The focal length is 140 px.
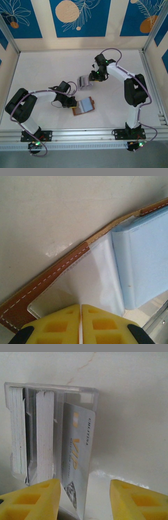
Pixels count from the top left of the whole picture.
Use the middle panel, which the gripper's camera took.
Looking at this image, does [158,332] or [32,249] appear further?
[158,332]

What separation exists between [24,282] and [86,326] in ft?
0.117

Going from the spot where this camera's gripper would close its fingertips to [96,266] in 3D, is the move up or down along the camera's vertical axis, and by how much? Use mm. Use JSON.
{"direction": "up", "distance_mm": 31}

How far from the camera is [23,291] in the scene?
0.214ft

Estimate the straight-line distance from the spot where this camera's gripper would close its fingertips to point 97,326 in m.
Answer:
0.024

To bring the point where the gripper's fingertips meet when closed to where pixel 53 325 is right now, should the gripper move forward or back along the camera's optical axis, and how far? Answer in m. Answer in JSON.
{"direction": "back", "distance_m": 0.025}

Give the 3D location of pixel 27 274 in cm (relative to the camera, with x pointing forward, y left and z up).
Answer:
(6.5, 2.7, -0.7)

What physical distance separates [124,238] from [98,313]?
0.046 meters

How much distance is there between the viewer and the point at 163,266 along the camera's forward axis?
0.116 m

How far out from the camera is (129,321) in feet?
0.220

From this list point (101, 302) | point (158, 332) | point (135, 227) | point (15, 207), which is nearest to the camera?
point (15, 207)

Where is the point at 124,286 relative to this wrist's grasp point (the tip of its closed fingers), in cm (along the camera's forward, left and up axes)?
(1.8, -3.4, 1.4)

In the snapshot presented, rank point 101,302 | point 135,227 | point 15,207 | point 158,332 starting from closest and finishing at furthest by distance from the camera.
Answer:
point 15,207
point 135,227
point 101,302
point 158,332

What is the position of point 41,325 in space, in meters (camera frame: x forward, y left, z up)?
(0.063, 0.020, -0.031)

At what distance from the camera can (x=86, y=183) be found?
6.7 cm

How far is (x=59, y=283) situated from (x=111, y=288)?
4.7cm

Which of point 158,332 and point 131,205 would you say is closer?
point 131,205

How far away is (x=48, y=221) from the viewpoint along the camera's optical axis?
0.062 meters

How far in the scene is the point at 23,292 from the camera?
0.215 ft

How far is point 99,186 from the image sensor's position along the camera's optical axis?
73 millimetres

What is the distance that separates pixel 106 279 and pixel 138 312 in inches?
4.90

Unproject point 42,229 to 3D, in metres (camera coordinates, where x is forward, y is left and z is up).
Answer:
(0.061, 0.019, 0.014)

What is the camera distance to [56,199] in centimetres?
6.0

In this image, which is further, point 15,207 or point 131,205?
point 131,205

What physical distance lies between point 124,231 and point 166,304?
0.938 feet

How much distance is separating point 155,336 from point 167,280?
318 mm

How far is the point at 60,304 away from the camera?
0.269ft
